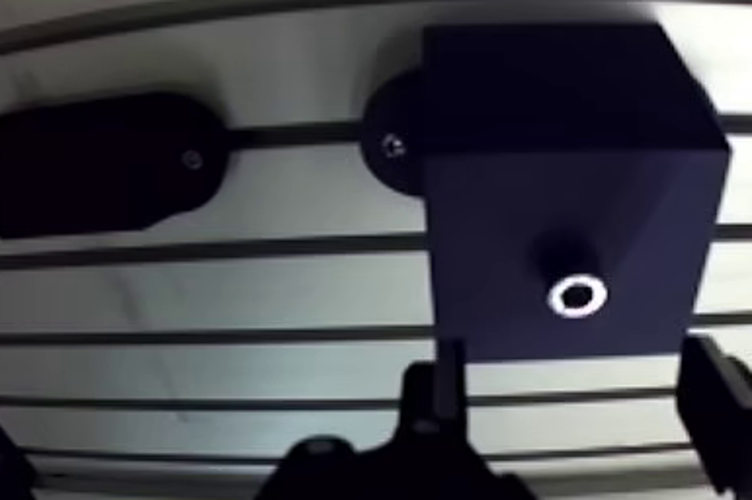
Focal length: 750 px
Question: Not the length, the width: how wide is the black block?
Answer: 7.4 cm

